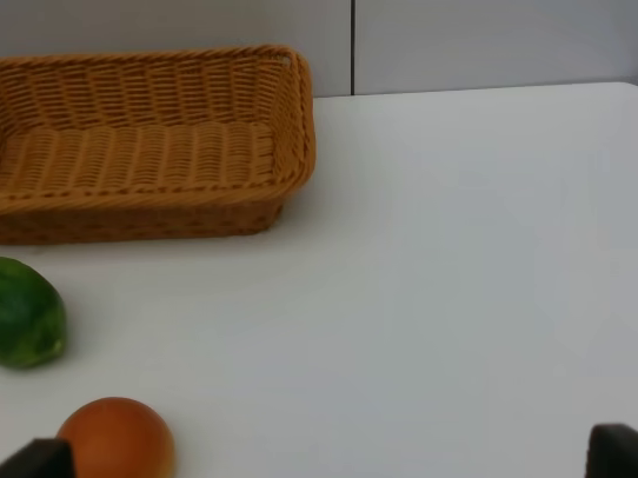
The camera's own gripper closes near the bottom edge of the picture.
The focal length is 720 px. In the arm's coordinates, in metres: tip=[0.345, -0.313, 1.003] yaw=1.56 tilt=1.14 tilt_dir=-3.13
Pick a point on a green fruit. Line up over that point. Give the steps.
Green fruit: at (6, 311)
Going straight down, the gripper lands: below the picture
Offset right in the picture ≈ -0.189 m
Offset up in the picture ≈ 0.231 m
Picture right, in the arm's axes = (cos(yaw), sin(yaw)) = (cos(1.56), sin(1.56)) = (0.011, 1.000)
Picture up, in the arm's axes = (-sin(yaw), cos(yaw)) = (-1.000, 0.011)
Move = offset right · picture right + offset up · picture up = -0.189 · (0.011, 1.000) + 0.231 · (-1.000, 0.011) = (-0.233, -0.186) m
Target = tip + move = (0.345, -0.313) + (-0.233, -0.186) = (0.112, -0.499) m
Distance to move = √((-0.233)² + (-0.186)²) = 0.298 m
Lined up before the move (within 0.02 m)? 0.298 ≥ 0.02, so no
